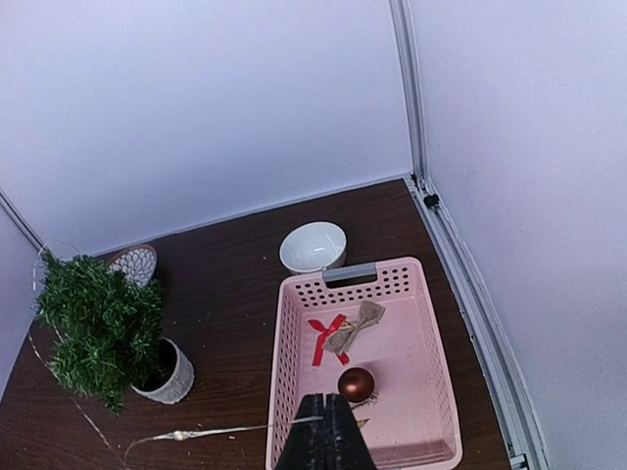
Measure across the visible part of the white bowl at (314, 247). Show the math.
Real span ≈ 11.9 cm
Opposite edges: (279, 254), (346, 240)
Apparent span = √((346 − 279)² + (254 − 240)²) = 68 px
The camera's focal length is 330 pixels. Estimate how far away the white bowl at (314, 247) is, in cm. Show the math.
Depth = focal length × real span / apparent span = 330 × 11.9 / 68 = 57.8 cm
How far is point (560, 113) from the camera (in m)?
0.225
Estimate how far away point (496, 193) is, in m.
0.411
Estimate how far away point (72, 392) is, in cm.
50.7
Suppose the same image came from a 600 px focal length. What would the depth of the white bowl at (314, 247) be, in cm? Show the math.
Depth = focal length × real span / apparent span = 600 × 11.9 / 68 = 105.0 cm
